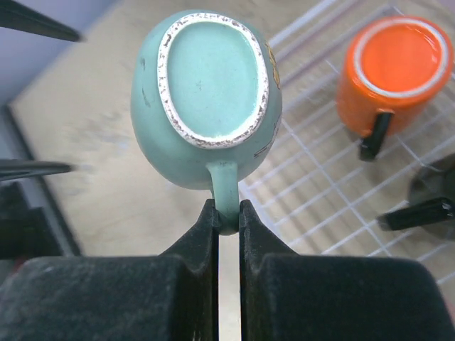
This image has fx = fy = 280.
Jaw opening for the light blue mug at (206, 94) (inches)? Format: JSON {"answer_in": 2.6}
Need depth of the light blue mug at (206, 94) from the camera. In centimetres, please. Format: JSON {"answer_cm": 10.7}
